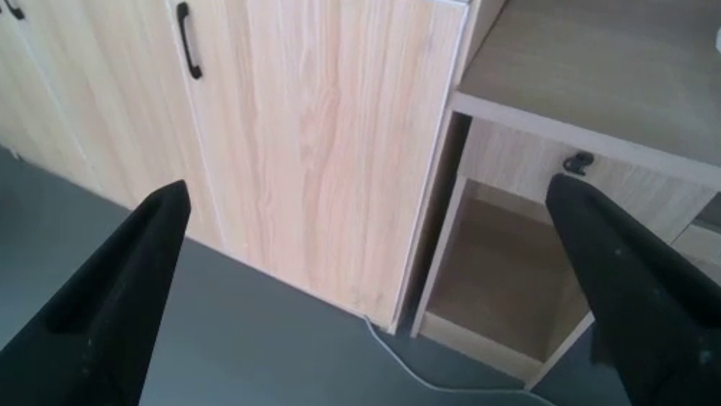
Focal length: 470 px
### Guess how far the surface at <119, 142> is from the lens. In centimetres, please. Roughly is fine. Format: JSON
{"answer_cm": 96}

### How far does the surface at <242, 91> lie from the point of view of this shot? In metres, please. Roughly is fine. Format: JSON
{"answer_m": 0.72}

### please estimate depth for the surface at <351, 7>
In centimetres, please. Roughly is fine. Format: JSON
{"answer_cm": 56}

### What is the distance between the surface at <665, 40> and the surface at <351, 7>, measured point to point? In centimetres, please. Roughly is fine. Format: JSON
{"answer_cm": 45}

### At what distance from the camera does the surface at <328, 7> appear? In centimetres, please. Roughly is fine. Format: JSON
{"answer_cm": 58}

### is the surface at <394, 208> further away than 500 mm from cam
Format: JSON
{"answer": true}

